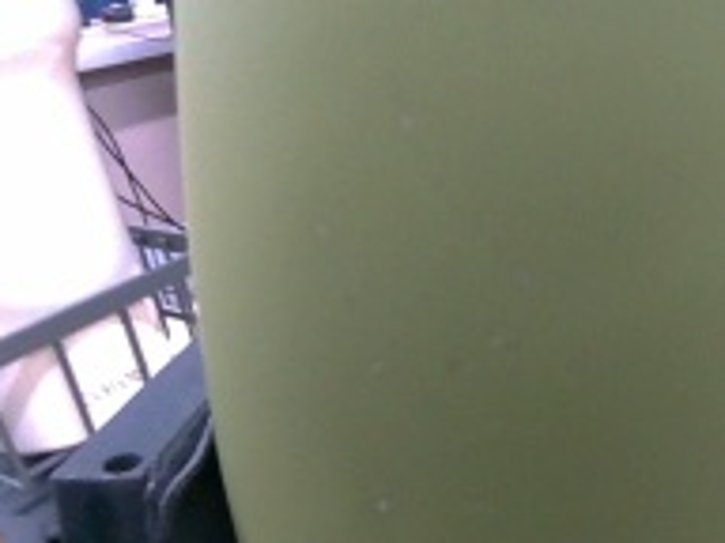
Query: Okay, point <54, 103> versus the green bottle at pixel <647, 228>: which one's closer to the camera?
Result: green bottle at pixel <647, 228>
Query: From the green bottle at pixel <647, 228>, how far is point <9, 352>? I need it in cm.
Result: 29
Query: Looking at this photo, what's the depth of point <81, 148>? I need it in cm.
Result: 32
Query: which one closer to camera, point <130, 126> or point <9, 352>?
Result: point <9, 352>
Query: Point <658, 533> — depth? I need it in cm.
Result: 5
Query: Say the depth of point <28, 450>. I need it in cm.
Result: 33
